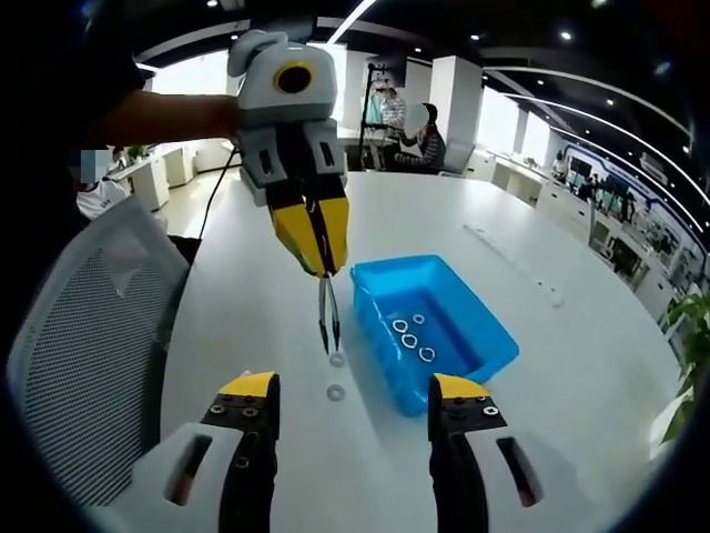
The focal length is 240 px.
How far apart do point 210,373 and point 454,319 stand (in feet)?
0.915

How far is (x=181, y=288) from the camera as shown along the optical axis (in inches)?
11.36

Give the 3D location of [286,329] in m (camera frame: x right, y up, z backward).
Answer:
(-0.077, -0.063, -0.246)

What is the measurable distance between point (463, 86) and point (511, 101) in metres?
1.773

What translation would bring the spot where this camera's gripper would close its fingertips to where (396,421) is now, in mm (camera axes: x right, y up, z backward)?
(31, -69, -48)

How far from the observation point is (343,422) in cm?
17.0

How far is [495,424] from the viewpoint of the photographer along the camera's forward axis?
0.186 ft

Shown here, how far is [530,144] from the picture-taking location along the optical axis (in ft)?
12.650

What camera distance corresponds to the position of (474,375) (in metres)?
0.158

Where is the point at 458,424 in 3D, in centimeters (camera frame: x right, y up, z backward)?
(3.5, -5.2, -6.2)

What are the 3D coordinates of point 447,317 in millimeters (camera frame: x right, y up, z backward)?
(112, -56, -270)

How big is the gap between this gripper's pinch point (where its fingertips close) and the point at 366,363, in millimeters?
100

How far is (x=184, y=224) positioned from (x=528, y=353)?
2.680 metres

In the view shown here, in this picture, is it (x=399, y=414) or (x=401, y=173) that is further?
(x=401, y=173)

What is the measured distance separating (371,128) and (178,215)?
7.553ft

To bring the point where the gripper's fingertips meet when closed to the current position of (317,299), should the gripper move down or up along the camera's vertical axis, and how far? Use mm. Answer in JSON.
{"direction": "up", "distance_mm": 28}

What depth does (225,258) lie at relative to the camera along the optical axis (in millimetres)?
339

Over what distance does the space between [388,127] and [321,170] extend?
6.422 feet

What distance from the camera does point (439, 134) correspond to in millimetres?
1766

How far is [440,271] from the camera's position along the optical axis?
0.932 ft

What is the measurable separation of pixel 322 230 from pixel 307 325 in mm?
141

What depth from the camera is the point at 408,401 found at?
0.533ft

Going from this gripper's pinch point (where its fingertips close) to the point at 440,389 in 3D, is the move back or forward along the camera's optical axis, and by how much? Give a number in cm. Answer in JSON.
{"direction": "back", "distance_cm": 3.7}

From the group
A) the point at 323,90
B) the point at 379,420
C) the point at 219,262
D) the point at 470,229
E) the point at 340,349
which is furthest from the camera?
the point at 470,229

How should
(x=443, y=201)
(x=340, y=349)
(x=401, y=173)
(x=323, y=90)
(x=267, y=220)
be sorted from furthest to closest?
(x=401, y=173) → (x=443, y=201) → (x=267, y=220) → (x=340, y=349) → (x=323, y=90)

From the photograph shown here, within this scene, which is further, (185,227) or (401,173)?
(185,227)

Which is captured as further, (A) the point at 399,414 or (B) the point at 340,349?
(B) the point at 340,349
